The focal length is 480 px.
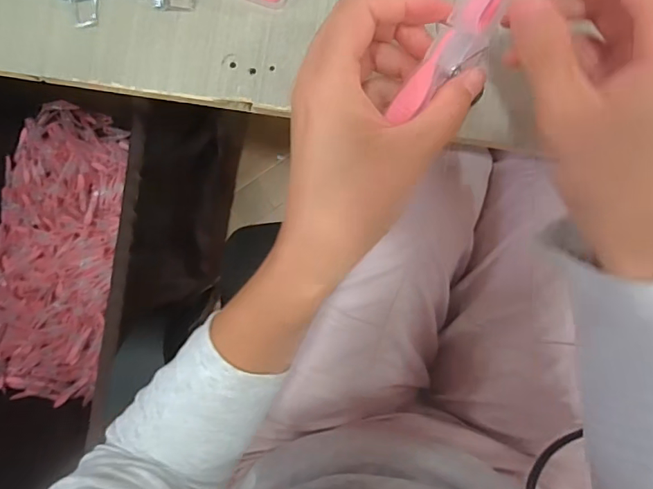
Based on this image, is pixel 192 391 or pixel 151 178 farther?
pixel 151 178

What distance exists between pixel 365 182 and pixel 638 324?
0.12 meters

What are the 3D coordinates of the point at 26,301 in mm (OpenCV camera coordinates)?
(-602, 114, 945)

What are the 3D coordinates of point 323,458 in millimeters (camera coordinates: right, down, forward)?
(-3, 159, 380)

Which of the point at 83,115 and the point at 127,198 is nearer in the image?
the point at 127,198

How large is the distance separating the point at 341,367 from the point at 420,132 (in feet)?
0.78

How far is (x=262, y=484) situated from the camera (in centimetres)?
38.6

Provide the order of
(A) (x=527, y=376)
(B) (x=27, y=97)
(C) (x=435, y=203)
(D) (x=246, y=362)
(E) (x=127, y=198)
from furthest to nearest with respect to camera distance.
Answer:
(B) (x=27, y=97)
(E) (x=127, y=198)
(A) (x=527, y=376)
(C) (x=435, y=203)
(D) (x=246, y=362)

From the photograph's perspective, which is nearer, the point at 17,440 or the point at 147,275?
the point at 147,275

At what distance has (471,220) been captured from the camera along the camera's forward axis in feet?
1.11

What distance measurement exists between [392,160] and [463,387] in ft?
0.95

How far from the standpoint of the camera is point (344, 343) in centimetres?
37.5

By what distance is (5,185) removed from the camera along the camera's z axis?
94.3cm

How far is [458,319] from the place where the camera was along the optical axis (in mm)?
406

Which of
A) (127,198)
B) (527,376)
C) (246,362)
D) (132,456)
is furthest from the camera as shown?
(127,198)

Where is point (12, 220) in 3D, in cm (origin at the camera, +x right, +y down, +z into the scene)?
(-64.8, -4.9, 95.2)

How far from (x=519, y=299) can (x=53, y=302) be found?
0.93m

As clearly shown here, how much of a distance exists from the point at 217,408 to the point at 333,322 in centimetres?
13.8

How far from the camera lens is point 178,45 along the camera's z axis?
0.848 ft

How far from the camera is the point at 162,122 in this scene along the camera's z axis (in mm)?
628

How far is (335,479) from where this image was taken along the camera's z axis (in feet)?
1.20

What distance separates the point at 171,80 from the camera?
0.26 m

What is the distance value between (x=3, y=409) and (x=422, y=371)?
0.94 metres
